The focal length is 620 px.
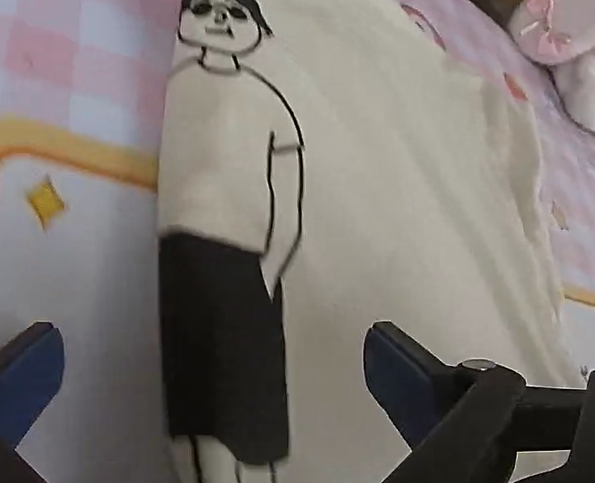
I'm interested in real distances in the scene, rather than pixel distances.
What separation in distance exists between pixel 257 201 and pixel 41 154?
7.3 centimetres

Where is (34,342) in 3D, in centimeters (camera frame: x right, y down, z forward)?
(-5.4, 2.2, 12.0)

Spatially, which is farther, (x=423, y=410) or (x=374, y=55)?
(x=374, y=55)

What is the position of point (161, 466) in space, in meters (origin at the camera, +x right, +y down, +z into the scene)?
(-0.037, 0.064, 0.164)

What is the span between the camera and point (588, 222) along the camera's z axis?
504mm

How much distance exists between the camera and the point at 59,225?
0.174 m

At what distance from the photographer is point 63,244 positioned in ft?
0.565

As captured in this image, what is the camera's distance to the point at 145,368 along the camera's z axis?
174 mm

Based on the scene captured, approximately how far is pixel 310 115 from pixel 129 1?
90 millimetres

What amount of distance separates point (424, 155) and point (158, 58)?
0.141 m

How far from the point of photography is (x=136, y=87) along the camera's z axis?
0.218m

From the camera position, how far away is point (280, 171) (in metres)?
0.219

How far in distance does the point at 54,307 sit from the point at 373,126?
0.168m

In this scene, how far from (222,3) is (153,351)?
140 millimetres

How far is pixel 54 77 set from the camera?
195 mm

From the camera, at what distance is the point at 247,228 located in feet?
0.664

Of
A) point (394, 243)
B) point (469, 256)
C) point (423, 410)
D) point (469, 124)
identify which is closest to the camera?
point (423, 410)

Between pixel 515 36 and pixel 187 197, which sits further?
pixel 515 36

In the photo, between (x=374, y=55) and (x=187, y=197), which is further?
(x=374, y=55)

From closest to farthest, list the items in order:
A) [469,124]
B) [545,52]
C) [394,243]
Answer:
[394,243] → [469,124] → [545,52]

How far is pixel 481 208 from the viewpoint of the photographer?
321 mm

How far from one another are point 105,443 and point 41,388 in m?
0.045

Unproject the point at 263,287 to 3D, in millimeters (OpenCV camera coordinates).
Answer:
(-11, 15, 196)
